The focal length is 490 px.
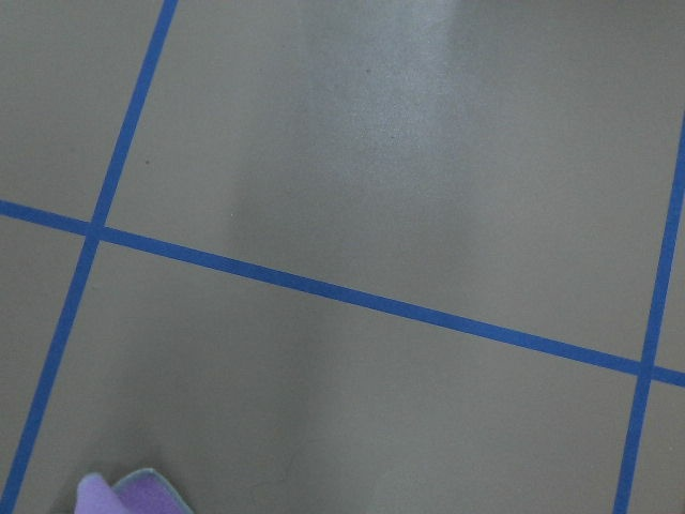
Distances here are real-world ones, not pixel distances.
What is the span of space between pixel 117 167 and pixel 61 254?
71mm

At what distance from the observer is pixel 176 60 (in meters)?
0.359

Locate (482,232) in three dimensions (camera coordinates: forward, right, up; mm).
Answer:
(353, 99, 16)

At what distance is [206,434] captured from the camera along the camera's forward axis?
0.331 m

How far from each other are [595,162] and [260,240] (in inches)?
9.84

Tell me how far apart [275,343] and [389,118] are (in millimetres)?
180

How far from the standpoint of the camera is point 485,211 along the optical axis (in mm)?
355

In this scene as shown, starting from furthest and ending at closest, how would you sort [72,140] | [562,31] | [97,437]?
[562,31]
[72,140]
[97,437]

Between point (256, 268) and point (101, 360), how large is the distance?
0.120 meters

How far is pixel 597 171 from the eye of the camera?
36.1 centimetres

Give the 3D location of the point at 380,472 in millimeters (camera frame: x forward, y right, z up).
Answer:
(333, 25, -146)

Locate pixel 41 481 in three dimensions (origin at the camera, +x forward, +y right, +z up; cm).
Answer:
(32.4, -19.9, -14.9)

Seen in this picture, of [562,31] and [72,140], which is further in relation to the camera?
[562,31]

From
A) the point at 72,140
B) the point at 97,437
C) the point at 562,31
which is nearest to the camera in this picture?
the point at 97,437

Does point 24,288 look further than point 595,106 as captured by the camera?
No

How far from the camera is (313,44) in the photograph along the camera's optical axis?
0.364 metres

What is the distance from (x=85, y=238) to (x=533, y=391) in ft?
1.076

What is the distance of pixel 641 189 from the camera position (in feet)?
1.185

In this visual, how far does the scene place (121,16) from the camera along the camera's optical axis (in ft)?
1.184

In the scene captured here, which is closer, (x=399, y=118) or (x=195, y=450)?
(x=195, y=450)

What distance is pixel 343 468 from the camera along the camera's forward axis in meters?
0.332

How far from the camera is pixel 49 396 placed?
33.0 centimetres

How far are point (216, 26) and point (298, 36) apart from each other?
0.060 m
